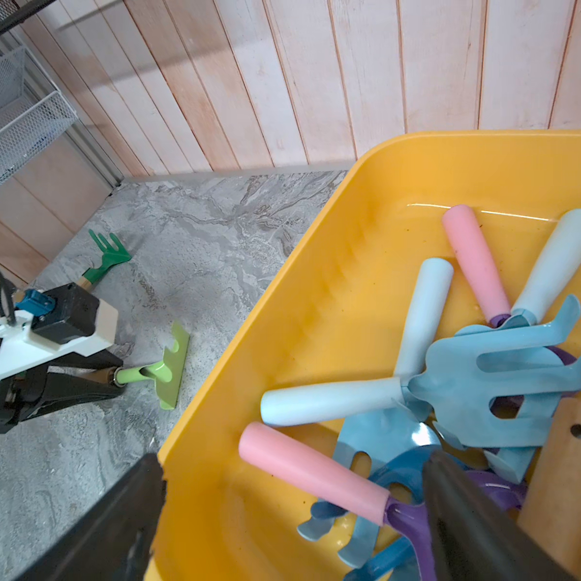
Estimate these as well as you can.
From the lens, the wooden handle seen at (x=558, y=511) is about 143 mm away.
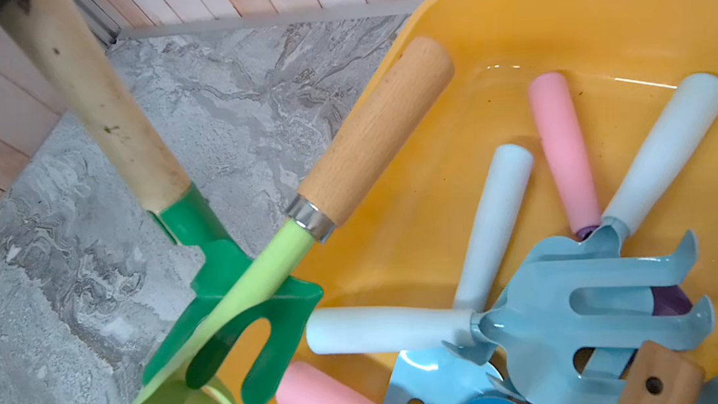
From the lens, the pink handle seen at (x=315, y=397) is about 235 mm away.
